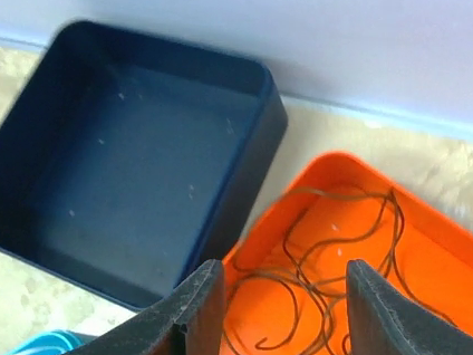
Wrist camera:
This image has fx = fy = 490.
On the image's horizontal axis, does the orange tray at (462, 278) fall left or right of the navy tray at (114, 185)?
=> Right
Vertical direction only, in the image: which way is the orange tray at (462, 278) from the navy tray at (114, 185), up or down?
=> Down
Is the navy tray at (114, 185) too big across to fit between gripper fingers set to 9 centimeters? Write 1 for yes and 0 for no.
=> 1
